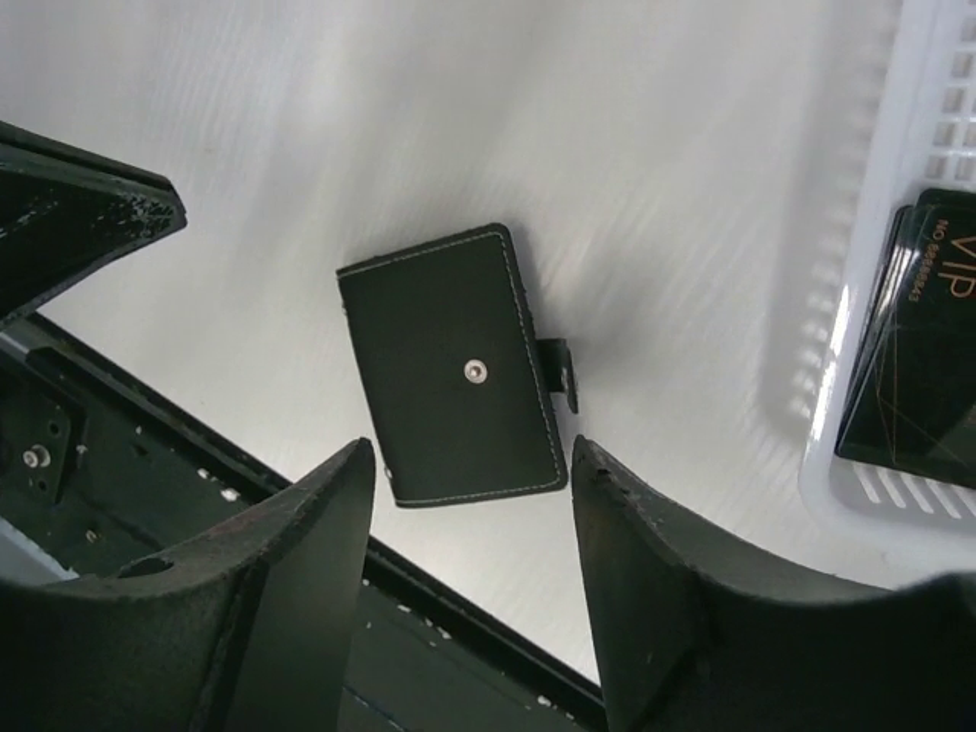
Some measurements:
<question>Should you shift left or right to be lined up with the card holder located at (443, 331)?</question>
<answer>left</answer>
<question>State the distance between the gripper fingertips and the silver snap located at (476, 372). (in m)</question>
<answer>about 0.081 m</answer>
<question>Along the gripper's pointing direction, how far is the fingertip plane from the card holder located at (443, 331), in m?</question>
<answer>about 0.078 m</answer>
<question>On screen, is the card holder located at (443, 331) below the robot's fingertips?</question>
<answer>no</answer>
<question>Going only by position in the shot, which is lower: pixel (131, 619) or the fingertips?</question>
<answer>pixel (131, 619)</answer>
